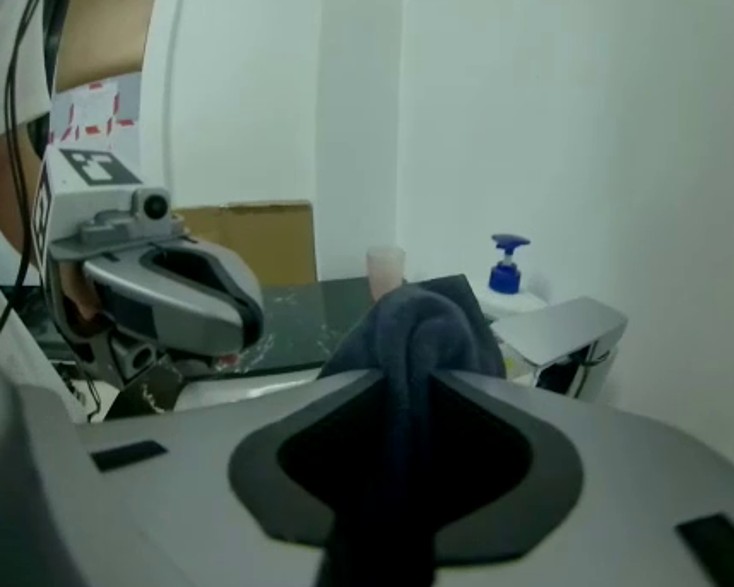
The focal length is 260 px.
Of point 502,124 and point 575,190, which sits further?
point 502,124

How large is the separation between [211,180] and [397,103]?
68.6 cm

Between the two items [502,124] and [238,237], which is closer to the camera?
[502,124]

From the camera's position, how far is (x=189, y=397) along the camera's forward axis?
32.2cm

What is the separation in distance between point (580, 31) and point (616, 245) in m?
0.205

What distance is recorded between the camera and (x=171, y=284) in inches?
4.50

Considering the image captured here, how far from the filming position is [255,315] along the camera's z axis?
0.393 feet

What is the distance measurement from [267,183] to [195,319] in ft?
2.854

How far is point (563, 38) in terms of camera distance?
0.418 ft

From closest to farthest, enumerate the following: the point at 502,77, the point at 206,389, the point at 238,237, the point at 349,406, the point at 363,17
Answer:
1. the point at 349,406
2. the point at 502,77
3. the point at 206,389
4. the point at 363,17
5. the point at 238,237

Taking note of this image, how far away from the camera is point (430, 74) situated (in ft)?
1.196

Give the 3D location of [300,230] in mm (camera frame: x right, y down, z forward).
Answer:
(-244, -222, 909)

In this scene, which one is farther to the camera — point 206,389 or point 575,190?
point 206,389

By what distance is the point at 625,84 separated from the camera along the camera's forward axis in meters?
0.098

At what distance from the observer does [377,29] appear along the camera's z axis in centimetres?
42.0

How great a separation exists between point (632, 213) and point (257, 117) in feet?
3.249

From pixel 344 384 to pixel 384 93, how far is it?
0.640m

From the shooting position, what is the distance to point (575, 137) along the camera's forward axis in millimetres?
161

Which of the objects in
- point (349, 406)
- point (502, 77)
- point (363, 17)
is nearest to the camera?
point (349, 406)

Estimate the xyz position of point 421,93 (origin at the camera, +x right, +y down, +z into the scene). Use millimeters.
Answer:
(99, -394, 407)

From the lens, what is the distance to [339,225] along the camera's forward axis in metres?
0.622

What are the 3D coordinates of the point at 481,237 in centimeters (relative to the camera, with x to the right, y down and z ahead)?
(15.9, -7.6, 33.0)

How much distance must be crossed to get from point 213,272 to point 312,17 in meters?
1.023
